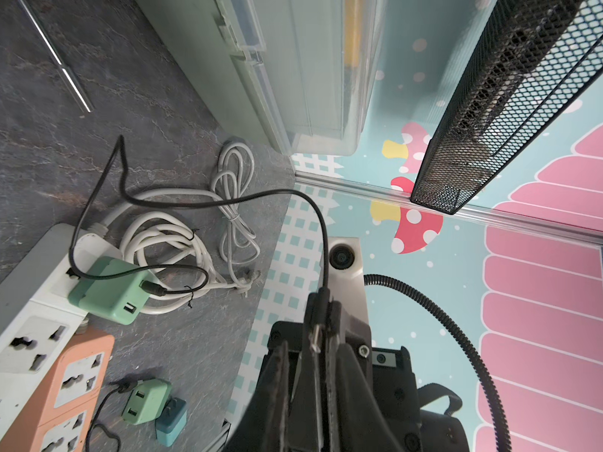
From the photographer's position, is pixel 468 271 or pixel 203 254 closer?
pixel 203 254

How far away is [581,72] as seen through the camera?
194 millimetres

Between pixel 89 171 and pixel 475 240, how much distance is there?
0.910 m

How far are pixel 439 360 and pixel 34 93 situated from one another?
868 millimetres

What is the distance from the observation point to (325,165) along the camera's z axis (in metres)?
0.837

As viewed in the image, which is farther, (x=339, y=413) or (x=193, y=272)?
(x=193, y=272)

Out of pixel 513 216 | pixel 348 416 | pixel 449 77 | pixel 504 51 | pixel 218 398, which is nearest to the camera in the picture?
pixel 348 416

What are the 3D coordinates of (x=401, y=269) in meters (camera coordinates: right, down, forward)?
(0.311, 0.125, 0.778)

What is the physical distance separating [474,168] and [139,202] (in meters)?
0.430

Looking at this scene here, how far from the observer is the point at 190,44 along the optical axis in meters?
0.245

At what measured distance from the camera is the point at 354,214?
2.827 feet

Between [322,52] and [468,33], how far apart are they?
0.290 meters

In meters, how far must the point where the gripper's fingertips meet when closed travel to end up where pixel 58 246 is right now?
0.222

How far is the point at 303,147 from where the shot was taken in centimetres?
36.8

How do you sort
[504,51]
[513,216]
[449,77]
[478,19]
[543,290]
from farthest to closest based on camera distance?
[513,216] > [543,290] > [449,77] > [478,19] > [504,51]

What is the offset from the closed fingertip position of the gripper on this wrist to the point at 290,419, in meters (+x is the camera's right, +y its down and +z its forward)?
(-0.008, 0.038, 0.026)

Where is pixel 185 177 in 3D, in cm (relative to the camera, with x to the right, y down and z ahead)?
(-15.8, -6.2, 34.7)

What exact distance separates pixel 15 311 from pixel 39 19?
188 millimetres

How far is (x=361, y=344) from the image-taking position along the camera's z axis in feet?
0.524

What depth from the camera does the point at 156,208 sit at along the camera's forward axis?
306mm

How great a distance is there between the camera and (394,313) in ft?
2.433

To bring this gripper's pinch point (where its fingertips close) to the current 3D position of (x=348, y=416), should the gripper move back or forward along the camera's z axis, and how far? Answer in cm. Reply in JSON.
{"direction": "back", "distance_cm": 3.2}

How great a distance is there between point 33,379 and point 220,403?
1.722ft

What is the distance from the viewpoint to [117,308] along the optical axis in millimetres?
198

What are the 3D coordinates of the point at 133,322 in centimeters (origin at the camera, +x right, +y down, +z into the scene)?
(-20.4, 11.0, 31.7)

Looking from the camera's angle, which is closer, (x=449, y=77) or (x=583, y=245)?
(x=449, y=77)

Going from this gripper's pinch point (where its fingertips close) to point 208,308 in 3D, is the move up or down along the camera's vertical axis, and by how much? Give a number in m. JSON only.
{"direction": "down", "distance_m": 0.096}
